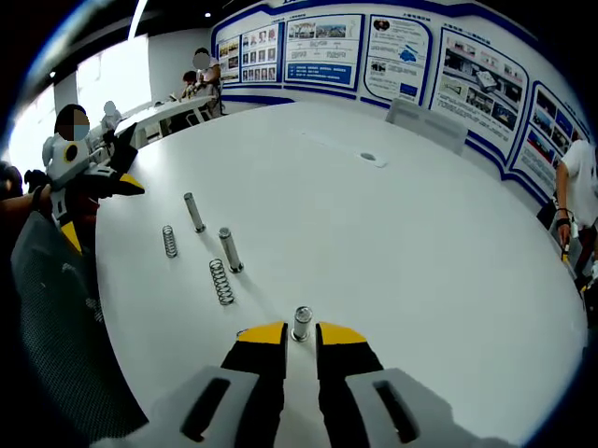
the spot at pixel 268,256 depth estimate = 23 centimeters
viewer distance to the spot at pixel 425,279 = 21 centimeters
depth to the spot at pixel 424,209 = 31 centimeters
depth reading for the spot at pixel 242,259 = 22 centimeters
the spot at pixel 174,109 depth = 142 centimeters
